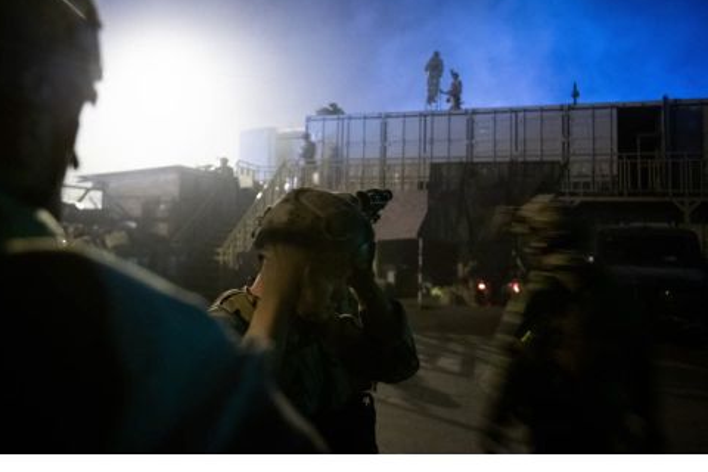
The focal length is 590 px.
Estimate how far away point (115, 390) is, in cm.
74.8
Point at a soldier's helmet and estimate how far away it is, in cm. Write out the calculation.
Pixel: (317, 224)
Opposite edges: (261, 217), (372, 232)
Span in the image = √((372 - 261)² + (232 - 217)²) = 112 px
Physical span ≈ 25.3 cm
Distance = focal length × physical span / span in the image = 590 × 25.3 / 112 = 133.3 cm
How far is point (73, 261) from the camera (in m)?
0.752
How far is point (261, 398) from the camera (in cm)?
78.3
